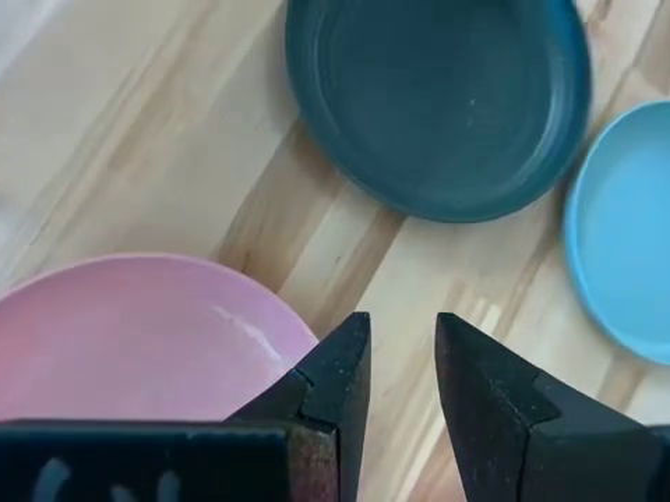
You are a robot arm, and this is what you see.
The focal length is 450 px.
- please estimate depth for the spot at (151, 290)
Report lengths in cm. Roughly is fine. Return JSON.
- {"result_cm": 25}
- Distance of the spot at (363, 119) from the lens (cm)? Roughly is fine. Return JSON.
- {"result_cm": 27}
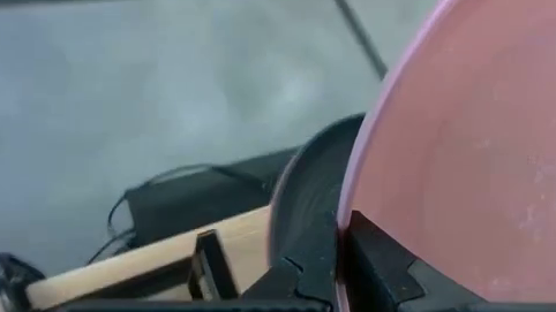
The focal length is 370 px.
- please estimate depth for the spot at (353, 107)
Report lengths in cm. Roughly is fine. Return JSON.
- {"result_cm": 160}
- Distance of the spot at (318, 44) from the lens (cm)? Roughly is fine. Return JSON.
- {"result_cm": 173}
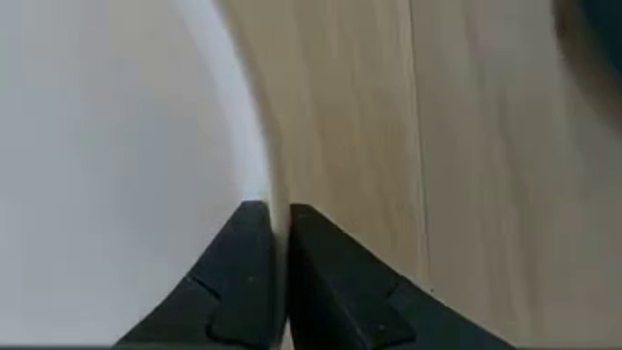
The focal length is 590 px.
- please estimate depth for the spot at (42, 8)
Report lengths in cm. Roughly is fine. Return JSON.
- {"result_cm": 13}
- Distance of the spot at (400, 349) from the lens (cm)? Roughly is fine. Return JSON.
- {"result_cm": 6}
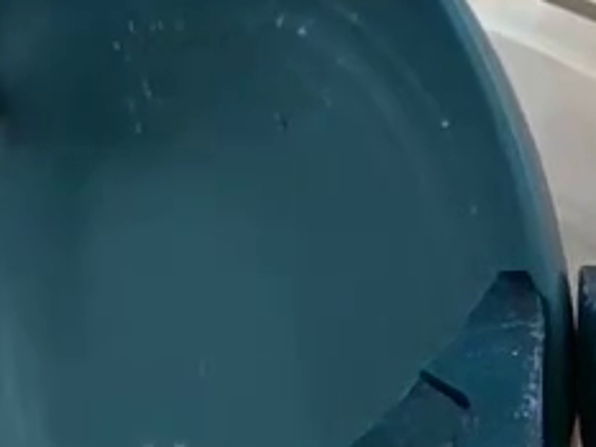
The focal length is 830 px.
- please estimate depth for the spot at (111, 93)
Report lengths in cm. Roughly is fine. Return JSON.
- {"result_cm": 20}
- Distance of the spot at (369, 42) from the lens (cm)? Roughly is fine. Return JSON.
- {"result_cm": 14}
